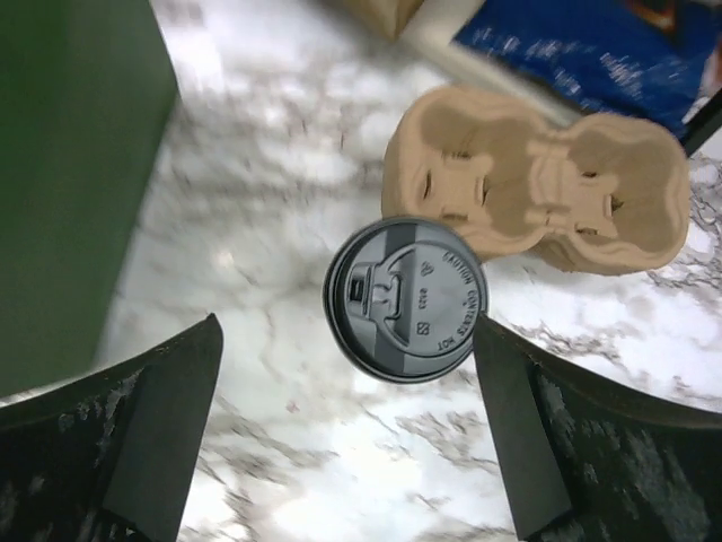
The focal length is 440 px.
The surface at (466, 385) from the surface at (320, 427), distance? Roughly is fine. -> roughly 12 cm
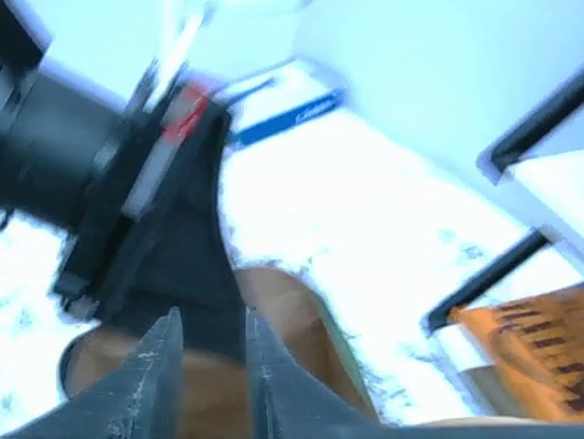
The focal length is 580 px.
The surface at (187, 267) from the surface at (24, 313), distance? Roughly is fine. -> roughly 45 cm
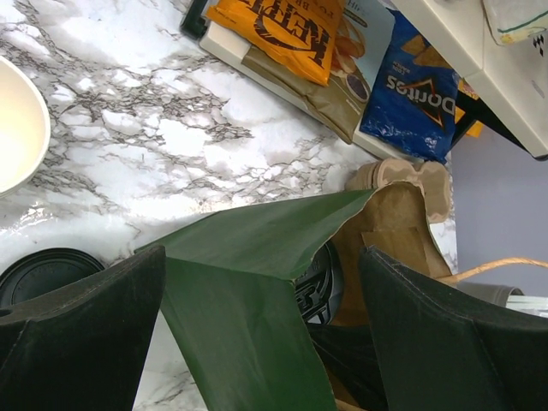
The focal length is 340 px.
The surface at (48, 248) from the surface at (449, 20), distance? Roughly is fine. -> roughly 44 cm
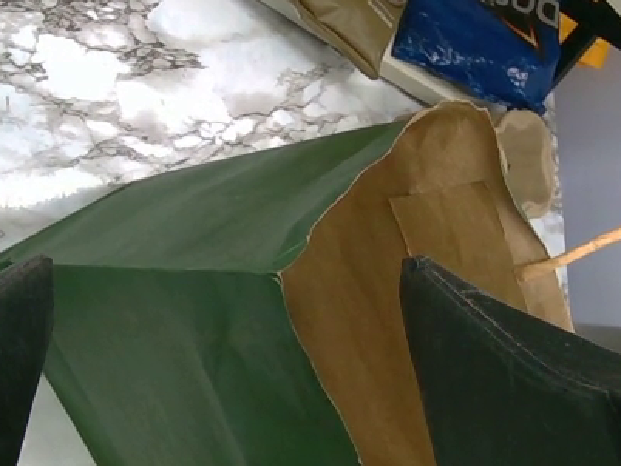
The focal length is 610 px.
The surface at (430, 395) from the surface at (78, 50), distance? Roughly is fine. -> roughly 34 cm
